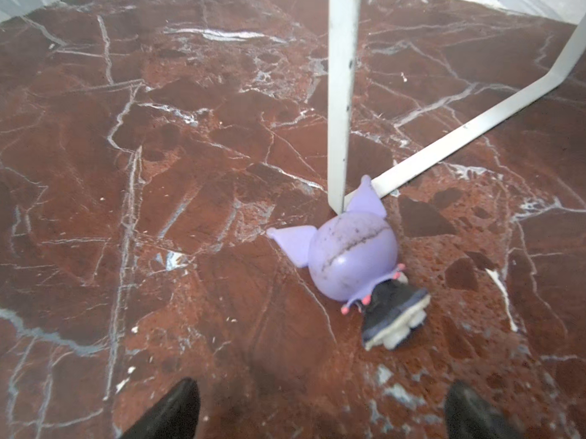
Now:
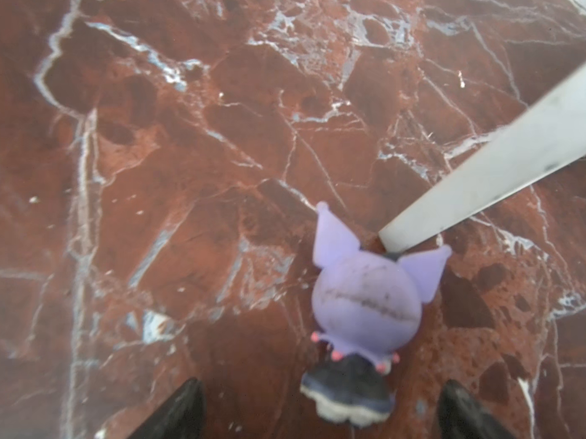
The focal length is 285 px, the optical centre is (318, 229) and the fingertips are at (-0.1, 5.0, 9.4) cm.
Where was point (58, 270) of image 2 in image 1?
[114, 234]
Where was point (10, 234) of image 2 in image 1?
[87, 219]
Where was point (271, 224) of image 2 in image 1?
[256, 189]
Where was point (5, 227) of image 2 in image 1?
[85, 215]
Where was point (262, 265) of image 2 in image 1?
[251, 214]
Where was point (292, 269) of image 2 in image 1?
[273, 214]
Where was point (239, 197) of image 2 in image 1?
[233, 176]
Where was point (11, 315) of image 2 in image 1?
[84, 262]
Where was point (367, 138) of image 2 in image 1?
[328, 126]
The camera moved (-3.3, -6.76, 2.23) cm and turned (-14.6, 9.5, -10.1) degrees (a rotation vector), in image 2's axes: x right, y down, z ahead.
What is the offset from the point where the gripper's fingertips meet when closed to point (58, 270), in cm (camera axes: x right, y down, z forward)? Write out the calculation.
Match in image 1: (114, 234)
Lens distortion: small
Without the rotation = (114, 234) rotated by (14.6, -9.5, 10.1) degrees = (29, 106)
Disparity in y = 106 - 270 = -164 px
Pixels from centre = 106 - 229 = -123 px
Depth = (focal length * move down - pixels from centre * move ahead) / disparity = (285 * (-6.76) - (-123) * 2.23) / (-164) = (-1926.6 - (-274.29)) / (-164) = -1652.31 / (-164) = 10.1 cm
Right of the camera ≈ -9.2 cm
Down from the camera ≈ 1.3 cm
From the fingertips = (right, down, depth) - fingertips = (-9.2, 1.3, 10.1) - (-0.1, 5.0, 9.4) = (-9.1, -3.7, 0.7) cm
Would the fingertips close on that exact spot? no
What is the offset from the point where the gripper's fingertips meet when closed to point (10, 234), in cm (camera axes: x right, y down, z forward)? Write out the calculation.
Match in image 1: (87, 219)
Lens distortion: small
Without the rotation = (87, 219) rotated by (14.6, -9.5, 10.1) degrees = (-11, 79)
Disparity in y = 79 - 234 = -155 px
Pixels from centre = 79 - 229 = -150 px
Depth = (focal length * move down - pixels from centre * move ahead) / disparity = (285 * (-6.76) - (-150) * 2.23) / (-155) = (-1926.6 - (-334.5)) / (-155) = -1592.1 / (-155) = 10.3 cm
Right of the camera = (x - centre x) * depth / focal length = (10 - 318) * 10.3 / 285 = -11.1 cm
Down from the camera = (y - centre y) * depth / focal length = (234 - 229) * 10.3 / 285 = 0.2 cm
From the fingertips = (right, down, depth) - fingertips = (-11.1, 0.2, 10.3) - (-0.1, 5.0, 9.4) = (-11.0, -4.8, 0.9) cm
Would the fingertips close on that exact spot? no
